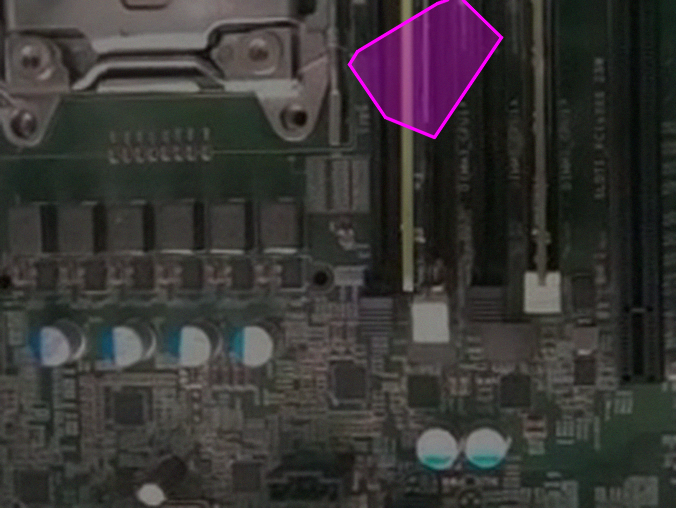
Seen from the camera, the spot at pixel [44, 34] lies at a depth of 21 centimetres.
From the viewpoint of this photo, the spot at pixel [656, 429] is 20 centimetres away.
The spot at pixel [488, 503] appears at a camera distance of 20 centimetres.
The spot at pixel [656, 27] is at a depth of 19 centimetres.
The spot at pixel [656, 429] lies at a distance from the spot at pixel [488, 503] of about 4 centimetres.
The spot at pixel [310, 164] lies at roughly 21 centimetres from the camera.
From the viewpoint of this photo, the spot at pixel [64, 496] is 22 centimetres away.
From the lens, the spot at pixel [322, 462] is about 20 centimetres away.
